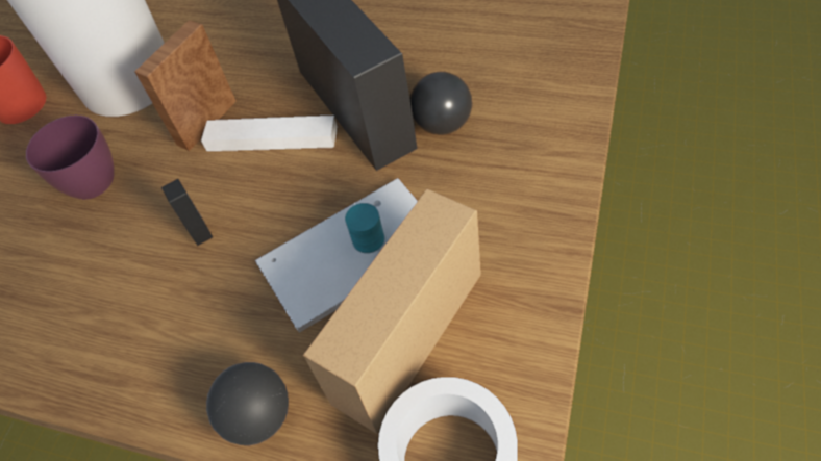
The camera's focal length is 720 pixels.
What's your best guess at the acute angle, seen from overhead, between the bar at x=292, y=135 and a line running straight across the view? ~3°.
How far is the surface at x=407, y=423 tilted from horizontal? ~89°.
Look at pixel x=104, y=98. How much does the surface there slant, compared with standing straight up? ~2°.
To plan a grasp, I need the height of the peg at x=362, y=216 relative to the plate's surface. ~4 centimeters.
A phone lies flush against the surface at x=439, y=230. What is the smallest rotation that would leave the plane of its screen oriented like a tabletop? ~0°.
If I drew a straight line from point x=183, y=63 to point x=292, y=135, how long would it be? ~14 centimeters.
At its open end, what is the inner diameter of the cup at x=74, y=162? ~8 centimeters.
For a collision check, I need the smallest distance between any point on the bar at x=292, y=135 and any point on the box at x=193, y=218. ~10 centimeters.
